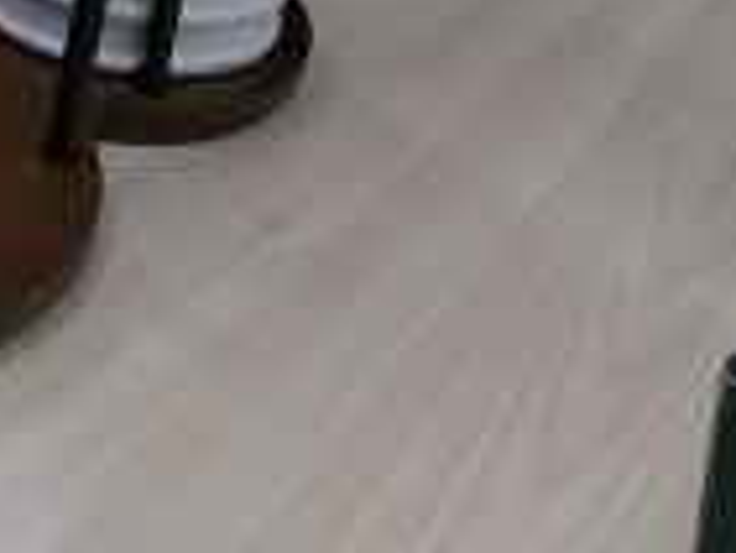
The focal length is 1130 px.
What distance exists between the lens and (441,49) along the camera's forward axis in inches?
13.59

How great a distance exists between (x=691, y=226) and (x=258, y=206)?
12.4 cm

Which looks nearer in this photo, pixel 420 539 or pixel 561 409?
pixel 420 539

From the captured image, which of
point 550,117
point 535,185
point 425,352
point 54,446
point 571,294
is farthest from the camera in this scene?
point 550,117

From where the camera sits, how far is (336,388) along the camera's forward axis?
0.23m

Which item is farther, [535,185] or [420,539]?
[535,185]

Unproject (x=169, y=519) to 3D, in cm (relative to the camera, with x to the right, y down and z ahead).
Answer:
(-3.4, 4.1, 18.9)

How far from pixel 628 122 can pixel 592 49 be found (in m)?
0.04

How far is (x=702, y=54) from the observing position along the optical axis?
403mm

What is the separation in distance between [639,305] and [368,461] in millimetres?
97

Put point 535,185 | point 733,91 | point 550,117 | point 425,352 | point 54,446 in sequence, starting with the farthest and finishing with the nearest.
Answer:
point 733,91 > point 550,117 > point 535,185 > point 425,352 > point 54,446

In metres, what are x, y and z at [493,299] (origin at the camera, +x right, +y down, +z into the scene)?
(0.027, 0.006, 0.265)

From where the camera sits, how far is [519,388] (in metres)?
0.25

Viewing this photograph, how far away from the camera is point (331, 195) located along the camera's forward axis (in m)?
0.27

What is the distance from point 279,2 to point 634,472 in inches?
5.37

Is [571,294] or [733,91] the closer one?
[571,294]

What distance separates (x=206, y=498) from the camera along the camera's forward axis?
0.640 feet

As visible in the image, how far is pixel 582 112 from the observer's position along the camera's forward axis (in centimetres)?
34.7

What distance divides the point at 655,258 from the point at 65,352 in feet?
0.52

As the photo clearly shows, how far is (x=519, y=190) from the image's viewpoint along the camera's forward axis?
304mm

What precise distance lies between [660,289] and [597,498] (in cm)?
7.8

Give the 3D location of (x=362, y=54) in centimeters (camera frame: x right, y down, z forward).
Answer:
(-0.3, -6.2, 32.9)

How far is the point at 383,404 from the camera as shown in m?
0.23
